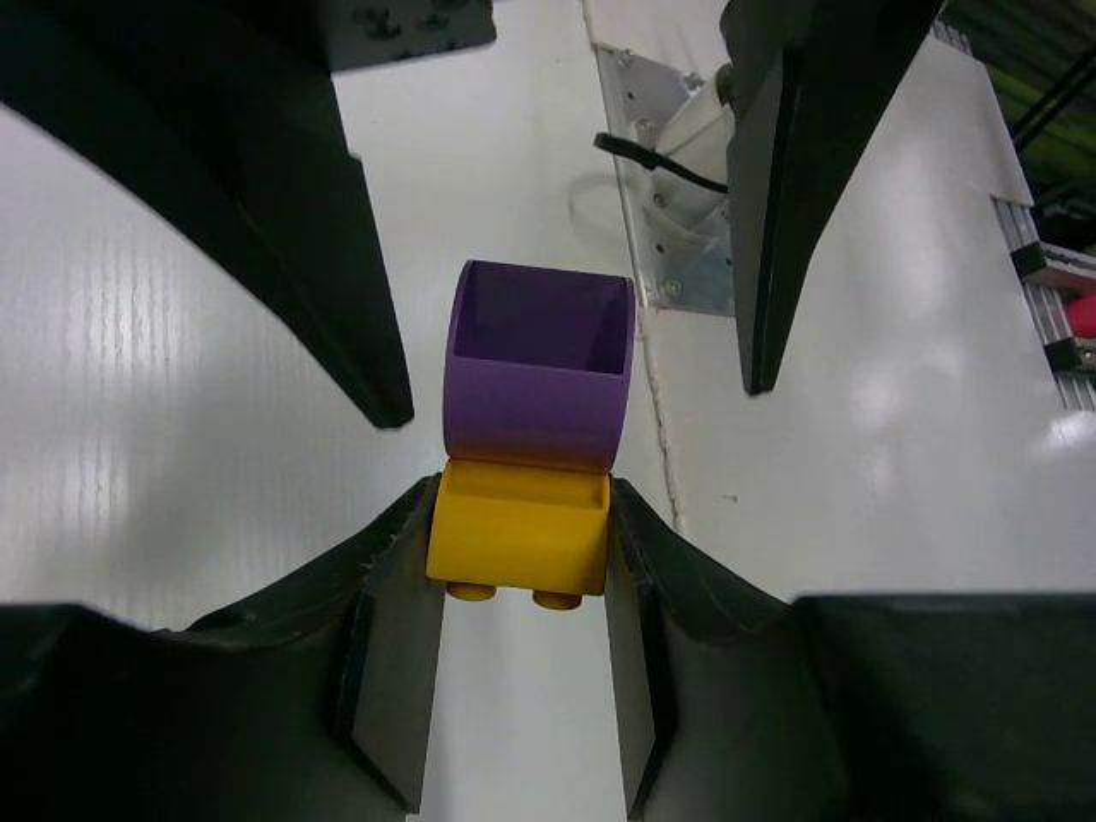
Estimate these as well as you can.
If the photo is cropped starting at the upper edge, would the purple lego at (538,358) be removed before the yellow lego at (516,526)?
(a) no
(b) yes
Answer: (b)
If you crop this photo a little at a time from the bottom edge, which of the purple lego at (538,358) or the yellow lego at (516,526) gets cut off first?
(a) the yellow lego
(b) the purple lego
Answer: (a)
